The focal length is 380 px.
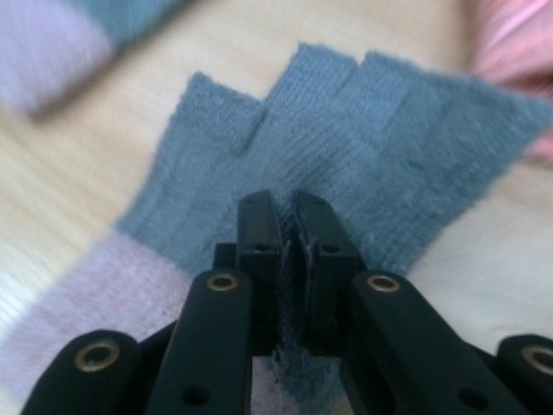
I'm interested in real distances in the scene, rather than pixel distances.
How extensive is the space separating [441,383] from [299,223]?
0.050 m

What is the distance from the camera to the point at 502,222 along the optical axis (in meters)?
0.142

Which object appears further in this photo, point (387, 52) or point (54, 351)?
point (387, 52)

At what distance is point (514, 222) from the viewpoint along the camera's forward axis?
0.467 ft

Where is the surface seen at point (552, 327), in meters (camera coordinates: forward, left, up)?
(0.127, -0.087, -0.038)

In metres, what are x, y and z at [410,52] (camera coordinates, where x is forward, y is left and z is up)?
(0.175, -0.060, 0.070)

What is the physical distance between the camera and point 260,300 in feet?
0.251

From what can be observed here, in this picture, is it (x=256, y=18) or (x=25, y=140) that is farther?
(x=256, y=18)

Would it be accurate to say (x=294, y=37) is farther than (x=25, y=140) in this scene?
Yes

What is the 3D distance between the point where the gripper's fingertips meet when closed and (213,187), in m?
0.026

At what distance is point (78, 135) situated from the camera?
152mm

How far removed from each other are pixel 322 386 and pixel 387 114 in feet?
0.244

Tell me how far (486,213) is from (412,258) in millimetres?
61

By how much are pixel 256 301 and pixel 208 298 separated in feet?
0.046

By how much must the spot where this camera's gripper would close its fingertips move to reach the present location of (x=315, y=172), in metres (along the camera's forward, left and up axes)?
(0.002, -0.013, 0.017)

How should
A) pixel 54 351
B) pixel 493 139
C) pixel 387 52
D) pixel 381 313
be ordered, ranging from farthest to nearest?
pixel 387 52
pixel 54 351
pixel 493 139
pixel 381 313

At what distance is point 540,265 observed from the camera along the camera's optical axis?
0.446 feet

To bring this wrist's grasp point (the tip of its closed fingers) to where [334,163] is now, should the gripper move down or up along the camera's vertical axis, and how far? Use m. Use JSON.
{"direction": "up", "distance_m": 0.020}

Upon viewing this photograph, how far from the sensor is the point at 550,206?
14.5 centimetres

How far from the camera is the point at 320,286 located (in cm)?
7.7

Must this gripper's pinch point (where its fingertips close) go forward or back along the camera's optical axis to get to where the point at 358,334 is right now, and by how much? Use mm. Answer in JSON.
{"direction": "back", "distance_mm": 41}

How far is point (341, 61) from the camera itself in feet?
0.407

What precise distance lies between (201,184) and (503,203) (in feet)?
0.362

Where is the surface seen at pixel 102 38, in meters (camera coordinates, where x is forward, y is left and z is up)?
(0.156, 0.075, 0.073)

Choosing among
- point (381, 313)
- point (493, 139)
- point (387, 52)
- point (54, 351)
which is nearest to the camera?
point (381, 313)

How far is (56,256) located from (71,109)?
0.222 feet

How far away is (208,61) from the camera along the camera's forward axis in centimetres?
17.1
